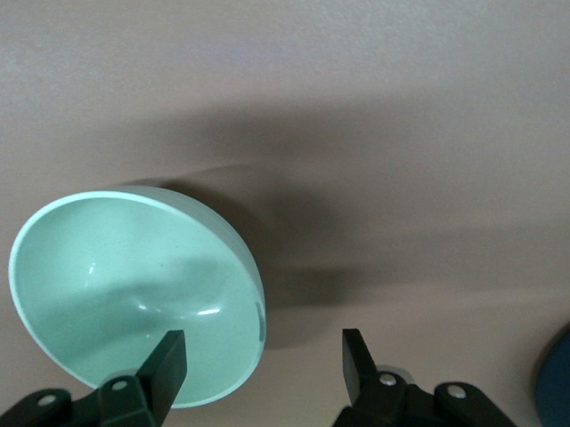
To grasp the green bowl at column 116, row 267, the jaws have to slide left.
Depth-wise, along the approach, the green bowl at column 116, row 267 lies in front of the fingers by 5.9 cm.
